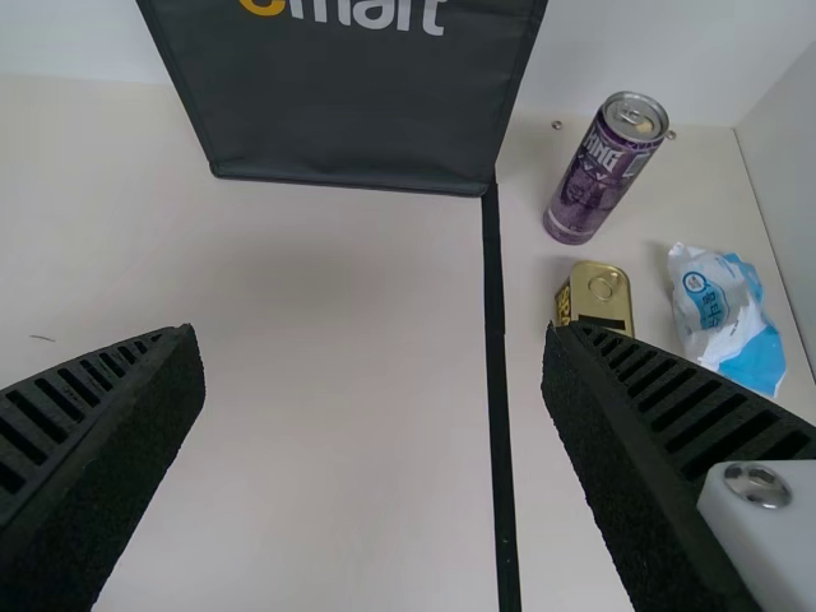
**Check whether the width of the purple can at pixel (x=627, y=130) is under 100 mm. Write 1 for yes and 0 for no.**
1

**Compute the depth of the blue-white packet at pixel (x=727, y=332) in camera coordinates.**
41.9 cm

